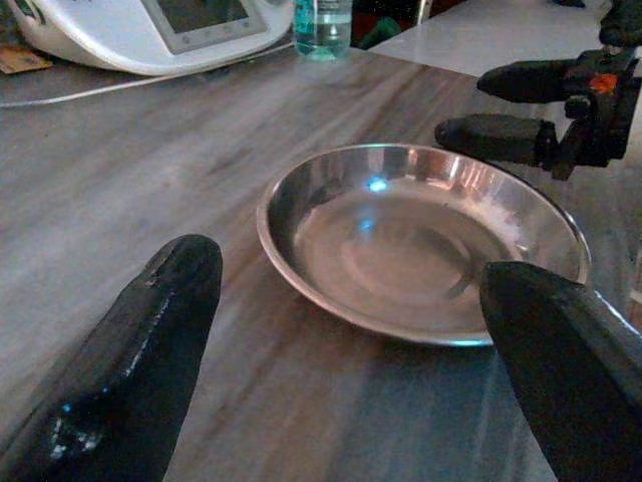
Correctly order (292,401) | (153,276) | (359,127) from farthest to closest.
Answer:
(359,127)
(292,401)
(153,276)

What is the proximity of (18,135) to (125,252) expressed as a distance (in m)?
0.186

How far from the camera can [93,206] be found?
0.250m

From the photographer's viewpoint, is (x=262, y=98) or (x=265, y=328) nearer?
(x=265, y=328)

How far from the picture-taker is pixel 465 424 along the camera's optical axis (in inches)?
6.02

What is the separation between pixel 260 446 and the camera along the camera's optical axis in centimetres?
14.6

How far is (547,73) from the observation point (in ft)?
0.980

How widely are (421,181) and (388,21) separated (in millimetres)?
594

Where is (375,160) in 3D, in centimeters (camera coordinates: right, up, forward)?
(3.3, 5.3, 26.6)

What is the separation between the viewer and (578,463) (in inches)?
2.62

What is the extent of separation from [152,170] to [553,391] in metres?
0.275

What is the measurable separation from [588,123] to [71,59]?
0.463 metres

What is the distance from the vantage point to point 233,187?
10.52 inches

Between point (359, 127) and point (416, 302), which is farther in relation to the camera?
point (359, 127)

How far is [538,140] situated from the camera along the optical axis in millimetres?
249

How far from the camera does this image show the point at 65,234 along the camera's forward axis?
23.0 centimetres

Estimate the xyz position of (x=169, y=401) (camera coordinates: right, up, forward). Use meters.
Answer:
(-0.027, -0.027, 0.069)

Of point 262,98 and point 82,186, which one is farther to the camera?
point 262,98

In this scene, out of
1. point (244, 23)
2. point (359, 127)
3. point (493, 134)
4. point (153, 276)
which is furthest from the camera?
point (244, 23)

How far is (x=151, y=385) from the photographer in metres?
0.062

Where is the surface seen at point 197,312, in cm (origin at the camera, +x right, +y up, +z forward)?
(-2.5, -1.4, 7.9)

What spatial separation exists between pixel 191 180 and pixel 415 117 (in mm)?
200

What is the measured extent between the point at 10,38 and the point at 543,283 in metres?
0.578
